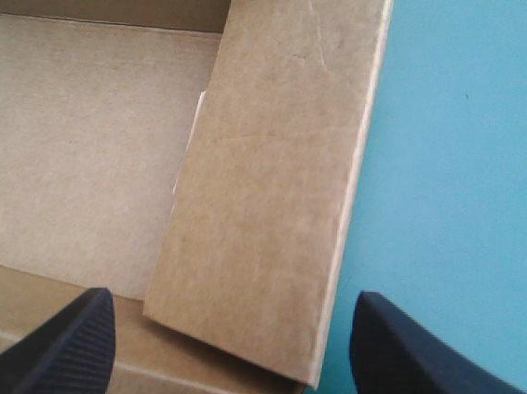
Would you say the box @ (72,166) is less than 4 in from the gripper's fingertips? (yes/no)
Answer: No
